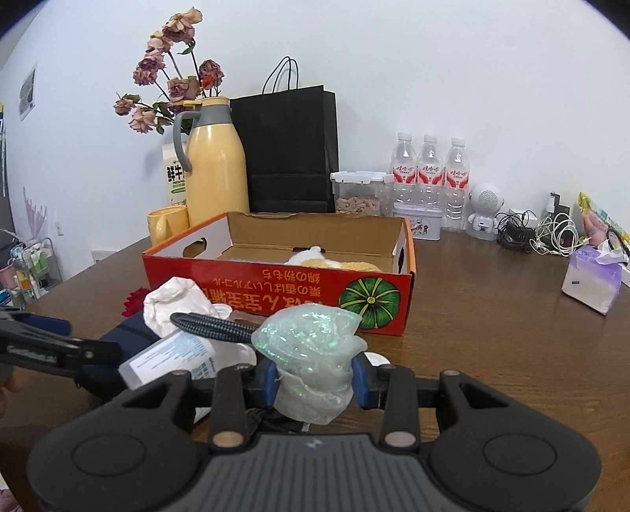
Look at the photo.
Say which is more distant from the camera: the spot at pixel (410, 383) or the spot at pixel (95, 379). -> spot at pixel (95, 379)
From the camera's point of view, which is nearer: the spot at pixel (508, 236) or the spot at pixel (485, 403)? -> spot at pixel (485, 403)
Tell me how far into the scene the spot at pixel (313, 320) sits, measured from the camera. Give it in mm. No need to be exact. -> 138
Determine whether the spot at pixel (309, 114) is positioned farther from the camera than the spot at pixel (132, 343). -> yes
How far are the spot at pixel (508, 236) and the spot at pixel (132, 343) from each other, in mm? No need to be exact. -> 744
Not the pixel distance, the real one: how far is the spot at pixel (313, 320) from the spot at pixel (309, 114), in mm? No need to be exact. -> 569
